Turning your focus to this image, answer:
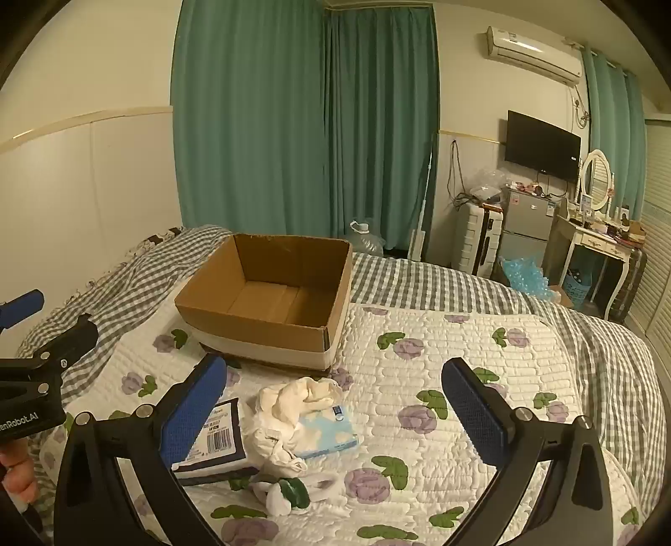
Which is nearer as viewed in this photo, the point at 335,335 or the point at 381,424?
the point at 381,424

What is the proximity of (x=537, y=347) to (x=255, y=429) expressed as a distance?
16.62 inches

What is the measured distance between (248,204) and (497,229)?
156.5 cm

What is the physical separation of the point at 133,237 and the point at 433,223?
2054 mm

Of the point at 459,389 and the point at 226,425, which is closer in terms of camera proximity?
the point at 459,389

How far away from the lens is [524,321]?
0.367 metres

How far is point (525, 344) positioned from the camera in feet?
1.078

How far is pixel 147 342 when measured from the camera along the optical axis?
0.354 m

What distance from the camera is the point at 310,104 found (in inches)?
61.56

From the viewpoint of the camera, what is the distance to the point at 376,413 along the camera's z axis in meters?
0.281

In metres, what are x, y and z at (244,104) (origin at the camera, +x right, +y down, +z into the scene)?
(-0.448, -0.878, 1.004)

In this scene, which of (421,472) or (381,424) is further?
(381,424)

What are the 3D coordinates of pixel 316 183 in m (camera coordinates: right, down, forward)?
(-0.142, -0.775, 1.936)

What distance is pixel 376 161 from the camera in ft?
6.504

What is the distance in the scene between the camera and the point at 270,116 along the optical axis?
3.991 feet

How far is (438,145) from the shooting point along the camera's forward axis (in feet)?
5.708

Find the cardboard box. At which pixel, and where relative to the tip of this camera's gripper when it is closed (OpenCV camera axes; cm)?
(269, 332), offset (-7.7, 2.1, 15.8)

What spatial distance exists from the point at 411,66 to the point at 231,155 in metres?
1.688
